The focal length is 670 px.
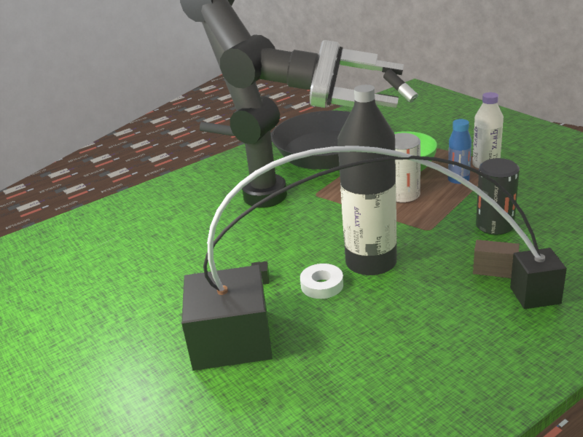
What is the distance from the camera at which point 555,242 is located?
3.778 feet

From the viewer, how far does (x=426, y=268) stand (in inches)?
44.21

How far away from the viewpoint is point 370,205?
105.0 cm

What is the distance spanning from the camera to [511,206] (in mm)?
1156

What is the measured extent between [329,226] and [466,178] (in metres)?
0.307

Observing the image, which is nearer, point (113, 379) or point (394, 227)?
point (113, 379)

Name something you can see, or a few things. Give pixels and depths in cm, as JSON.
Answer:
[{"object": "can", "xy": [407, 168], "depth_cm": 126.1}, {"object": "box", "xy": [494, 258], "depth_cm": 106.9}, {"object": "bottle", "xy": [368, 189], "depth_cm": 103.4}, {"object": "battery", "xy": [400, 86], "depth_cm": 109.4}]

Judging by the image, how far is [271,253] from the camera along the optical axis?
1204mm

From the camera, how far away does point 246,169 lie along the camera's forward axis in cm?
149.2

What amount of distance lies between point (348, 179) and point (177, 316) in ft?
1.143

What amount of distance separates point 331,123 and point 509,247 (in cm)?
65.6

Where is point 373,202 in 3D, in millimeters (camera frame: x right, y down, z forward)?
(127, -24, 1047)

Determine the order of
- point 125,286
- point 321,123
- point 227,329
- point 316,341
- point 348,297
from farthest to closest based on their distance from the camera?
point 321,123
point 125,286
point 348,297
point 316,341
point 227,329

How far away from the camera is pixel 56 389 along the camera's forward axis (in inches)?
37.91

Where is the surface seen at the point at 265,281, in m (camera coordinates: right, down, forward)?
(-0.043, 0.105, 1.124)

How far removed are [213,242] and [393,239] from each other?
341 millimetres

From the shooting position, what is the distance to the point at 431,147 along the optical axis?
4.625 feet

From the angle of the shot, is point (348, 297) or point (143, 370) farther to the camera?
point (348, 297)
